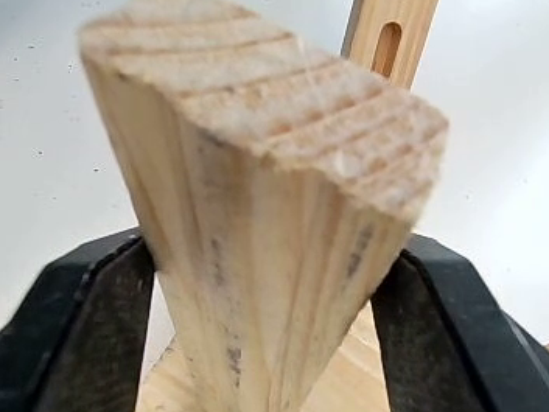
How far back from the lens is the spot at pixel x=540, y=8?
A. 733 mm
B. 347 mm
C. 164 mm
A.
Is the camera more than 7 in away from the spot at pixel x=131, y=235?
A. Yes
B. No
B.
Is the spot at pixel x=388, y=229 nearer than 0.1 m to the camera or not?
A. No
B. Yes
B.
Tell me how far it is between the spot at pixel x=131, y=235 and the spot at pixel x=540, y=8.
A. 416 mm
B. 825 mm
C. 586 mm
B.
